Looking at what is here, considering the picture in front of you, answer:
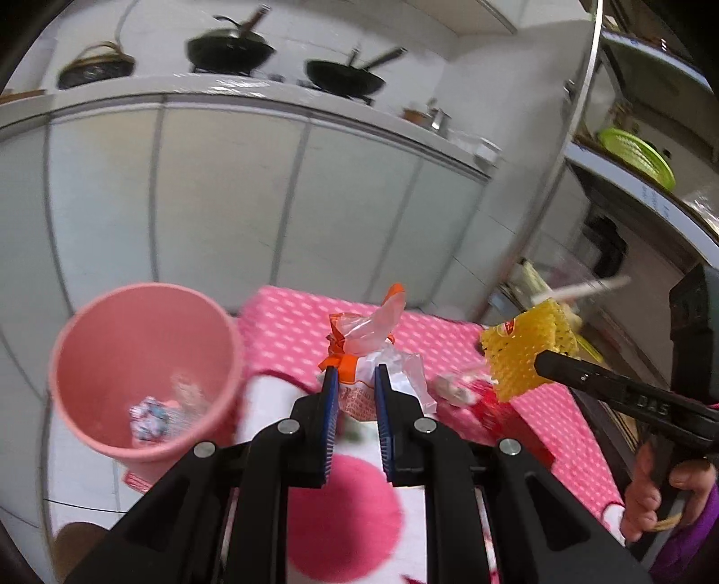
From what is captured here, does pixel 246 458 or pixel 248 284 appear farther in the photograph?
pixel 248 284

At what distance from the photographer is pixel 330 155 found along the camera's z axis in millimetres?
698

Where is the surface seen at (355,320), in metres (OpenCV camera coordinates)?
(-0.001, 0.008, 0.140)

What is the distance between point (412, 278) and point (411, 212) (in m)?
0.325

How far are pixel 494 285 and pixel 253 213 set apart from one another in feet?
2.176

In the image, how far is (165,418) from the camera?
332 mm

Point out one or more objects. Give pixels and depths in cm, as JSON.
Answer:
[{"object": "crumpled plastic wrapper", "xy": [373, 351], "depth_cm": 13.3}, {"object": "red packet", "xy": [503, 409], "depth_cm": 28.0}, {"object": "pink bin", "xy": [144, 364], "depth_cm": 31.0}]

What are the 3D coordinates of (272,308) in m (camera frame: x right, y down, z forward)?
(-0.100, 0.004, 0.318)

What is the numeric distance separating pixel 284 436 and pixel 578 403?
603 millimetres

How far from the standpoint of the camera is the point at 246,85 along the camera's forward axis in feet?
1.536

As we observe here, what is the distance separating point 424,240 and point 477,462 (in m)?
1.072

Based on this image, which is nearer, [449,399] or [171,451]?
[171,451]

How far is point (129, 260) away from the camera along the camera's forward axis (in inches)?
23.80

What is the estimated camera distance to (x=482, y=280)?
107.1 cm

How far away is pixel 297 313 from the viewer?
0.328 m

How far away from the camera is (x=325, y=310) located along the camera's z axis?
34.8 cm

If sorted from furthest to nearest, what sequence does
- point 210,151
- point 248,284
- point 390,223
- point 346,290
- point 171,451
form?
point 346,290 > point 390,223 > point 248,284 > point 210,151 > point 171,451

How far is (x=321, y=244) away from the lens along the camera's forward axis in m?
0.883
